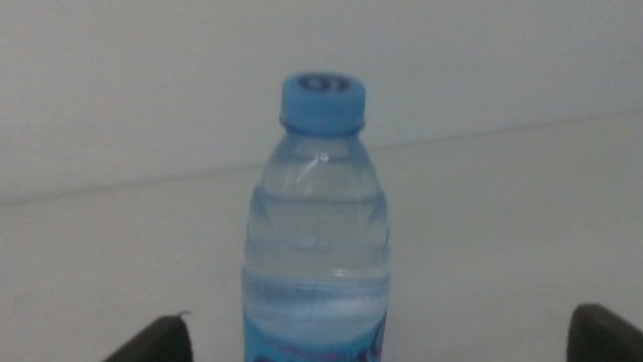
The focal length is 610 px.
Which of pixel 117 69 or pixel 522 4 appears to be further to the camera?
pixel 522 4

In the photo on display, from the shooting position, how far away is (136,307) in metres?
0.361

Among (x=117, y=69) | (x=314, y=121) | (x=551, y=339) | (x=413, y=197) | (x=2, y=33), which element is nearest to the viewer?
(x=314, y=121)

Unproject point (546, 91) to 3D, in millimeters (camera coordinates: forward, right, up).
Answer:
(607, 224, 90)

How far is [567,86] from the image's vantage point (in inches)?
24.18

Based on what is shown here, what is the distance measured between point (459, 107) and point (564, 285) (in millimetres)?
228

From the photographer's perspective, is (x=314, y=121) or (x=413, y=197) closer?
(x=314, y=121)

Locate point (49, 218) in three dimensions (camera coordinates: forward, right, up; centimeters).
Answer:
(44.2, -18.9, -2.7)

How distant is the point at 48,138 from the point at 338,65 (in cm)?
22.6

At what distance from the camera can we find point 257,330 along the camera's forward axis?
240 millimetres

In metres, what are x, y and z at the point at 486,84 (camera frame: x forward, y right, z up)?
(0.576, 0.156, 0.091)

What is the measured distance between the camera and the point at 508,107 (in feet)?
1.967

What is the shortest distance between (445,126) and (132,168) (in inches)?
11.17

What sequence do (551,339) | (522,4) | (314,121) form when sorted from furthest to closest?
(522,4), (551,339), (314,121)

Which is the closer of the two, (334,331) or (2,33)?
(334,331)

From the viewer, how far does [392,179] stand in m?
0.522

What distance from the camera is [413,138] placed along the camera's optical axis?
57.5 centimetres

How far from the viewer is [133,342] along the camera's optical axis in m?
0.106

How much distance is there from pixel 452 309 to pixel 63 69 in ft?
1.008

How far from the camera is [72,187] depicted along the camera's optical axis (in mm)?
481

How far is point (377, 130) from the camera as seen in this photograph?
0.557 meters

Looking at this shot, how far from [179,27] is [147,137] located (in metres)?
0.089

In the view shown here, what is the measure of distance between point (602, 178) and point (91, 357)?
431mm
